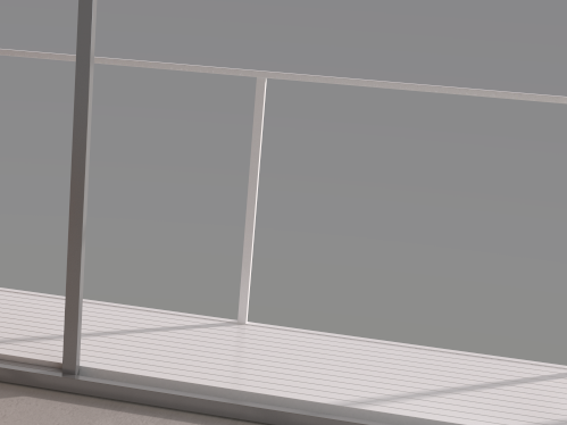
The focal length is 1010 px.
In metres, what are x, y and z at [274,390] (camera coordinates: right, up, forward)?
(-0.03, -0.59, 3.38)

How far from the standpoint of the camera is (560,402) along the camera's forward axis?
352 centimetres

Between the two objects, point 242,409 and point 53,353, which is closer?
point 242,409

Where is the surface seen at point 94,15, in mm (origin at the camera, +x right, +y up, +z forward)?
(-601, 628, 3168)

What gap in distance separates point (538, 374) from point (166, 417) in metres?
1.41

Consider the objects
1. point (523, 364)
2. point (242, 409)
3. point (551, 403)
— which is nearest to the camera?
point (242, 409)

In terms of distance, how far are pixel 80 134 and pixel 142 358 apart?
2.80 ft

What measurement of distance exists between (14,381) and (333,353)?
46.3 inches

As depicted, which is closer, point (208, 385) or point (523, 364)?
point (208, 385)

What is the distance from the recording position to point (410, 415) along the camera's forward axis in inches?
129

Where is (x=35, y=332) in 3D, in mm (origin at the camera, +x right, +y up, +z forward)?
(-925, -448, 3712)

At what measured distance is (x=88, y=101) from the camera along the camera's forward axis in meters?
3.20

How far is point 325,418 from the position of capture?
127 inches

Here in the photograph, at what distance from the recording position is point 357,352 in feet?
12.6

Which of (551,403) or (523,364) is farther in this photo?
(523,364)

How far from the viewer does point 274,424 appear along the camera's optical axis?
129 inches

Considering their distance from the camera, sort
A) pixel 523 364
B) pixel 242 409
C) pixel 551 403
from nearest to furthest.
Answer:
pixel 242 409
pixel 551 403
pixel 523 364

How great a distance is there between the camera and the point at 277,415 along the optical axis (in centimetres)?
326

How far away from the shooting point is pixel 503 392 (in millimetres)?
3564

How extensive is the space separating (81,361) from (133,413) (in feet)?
1.04

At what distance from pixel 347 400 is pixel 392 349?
60 centimetres

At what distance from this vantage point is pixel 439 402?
3.42 metres

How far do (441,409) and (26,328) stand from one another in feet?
5.06
